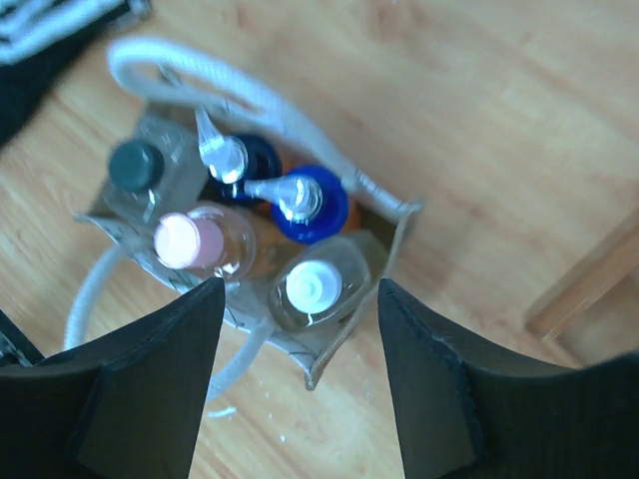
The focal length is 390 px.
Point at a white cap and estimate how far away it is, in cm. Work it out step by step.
Location: (314, 283)
Edges: (286, 287), (340, 287)
Size in the image = 340 - 286 = 54 px
True size ≈ 3.2 cm
Distance from the camera = focal length * true size / size in the image = 390 * 3.2 / 54 = 23.1 cm
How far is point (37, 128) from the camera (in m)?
0.485
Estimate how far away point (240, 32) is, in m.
0.438
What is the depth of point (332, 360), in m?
0.399
